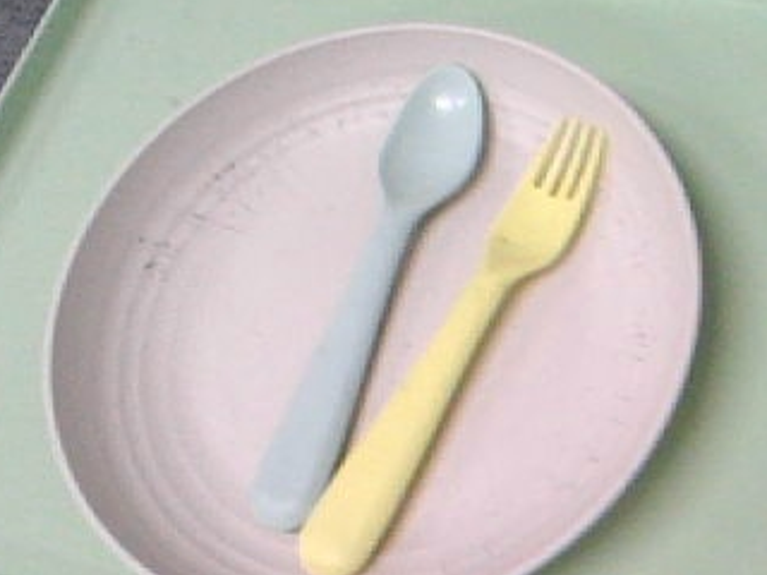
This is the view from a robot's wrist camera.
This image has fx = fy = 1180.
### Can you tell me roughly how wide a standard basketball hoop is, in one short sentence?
A standard basketball hoop is about 46 centimetres across on the inside.

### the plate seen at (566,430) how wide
approx. 193mm

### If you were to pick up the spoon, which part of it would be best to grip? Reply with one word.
Handle

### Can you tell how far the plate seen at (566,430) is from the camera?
approx. 347mm

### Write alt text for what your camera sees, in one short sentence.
A toy-like spoon and fork lie side by side on a round plate.

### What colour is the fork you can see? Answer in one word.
Yellow

